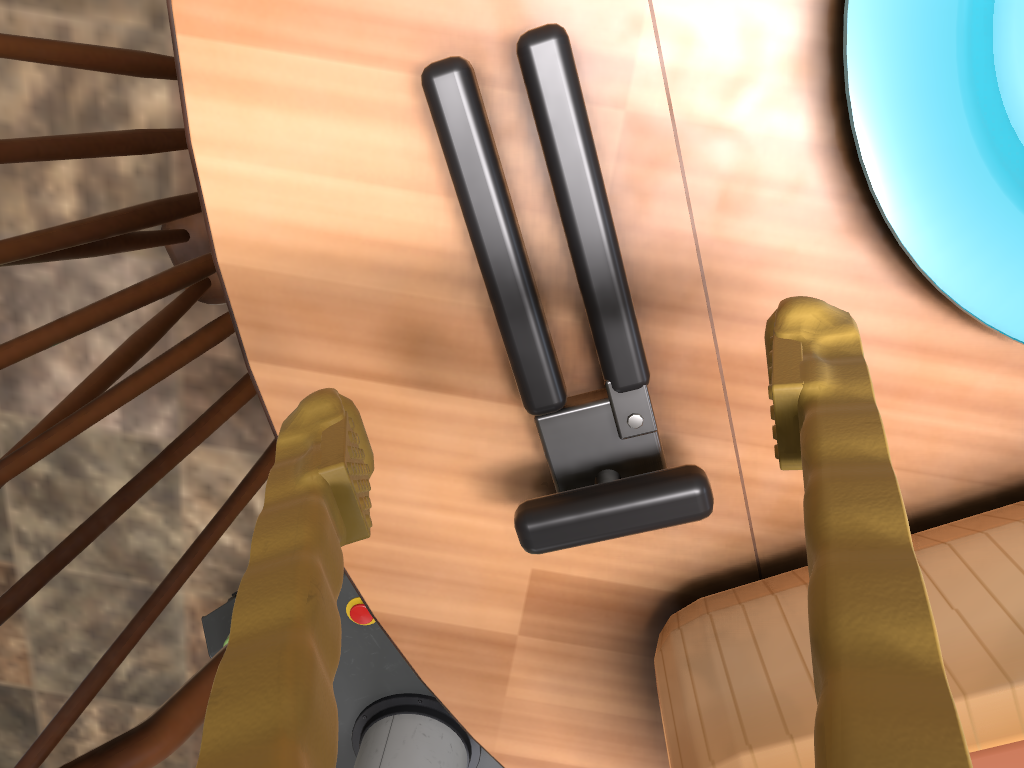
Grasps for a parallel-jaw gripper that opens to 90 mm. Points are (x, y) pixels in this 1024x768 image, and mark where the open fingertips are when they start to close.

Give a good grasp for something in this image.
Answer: [[540, 410], [659, 538]]

